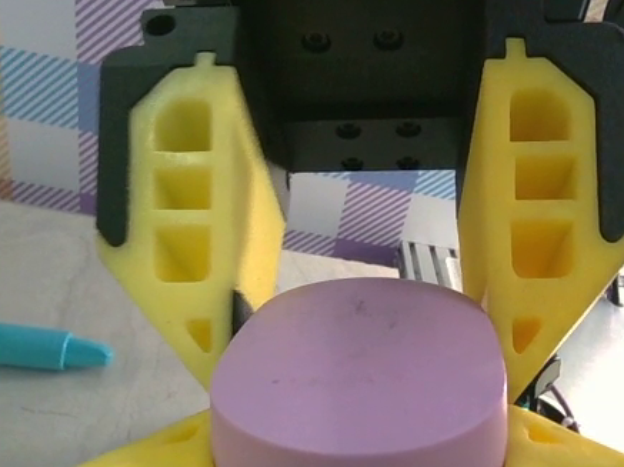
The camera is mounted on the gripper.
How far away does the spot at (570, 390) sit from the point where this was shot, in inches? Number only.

22.6

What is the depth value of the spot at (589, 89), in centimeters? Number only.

9.4

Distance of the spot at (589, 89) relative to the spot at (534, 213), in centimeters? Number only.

2.5

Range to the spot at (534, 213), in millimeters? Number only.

93

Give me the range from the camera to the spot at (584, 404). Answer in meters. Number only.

0.558

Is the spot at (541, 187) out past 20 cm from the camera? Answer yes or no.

no

